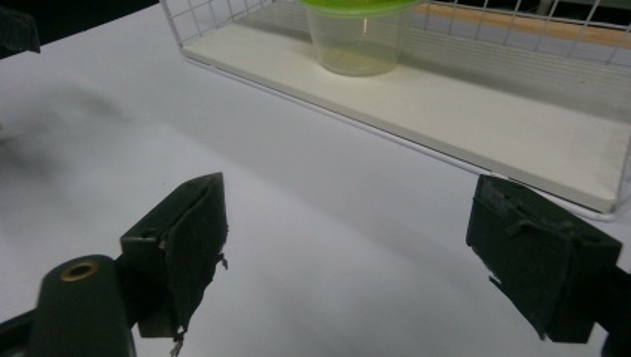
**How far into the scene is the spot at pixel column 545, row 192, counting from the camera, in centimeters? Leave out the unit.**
18.7

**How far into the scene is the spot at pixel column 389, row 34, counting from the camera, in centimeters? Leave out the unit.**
25.2

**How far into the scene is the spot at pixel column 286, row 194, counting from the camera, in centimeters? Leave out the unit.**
21.2

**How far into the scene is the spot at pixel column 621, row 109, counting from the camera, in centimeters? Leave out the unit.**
22.0

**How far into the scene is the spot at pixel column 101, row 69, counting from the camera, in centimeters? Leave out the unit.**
36.6

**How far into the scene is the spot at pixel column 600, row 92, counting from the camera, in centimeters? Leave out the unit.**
23.4

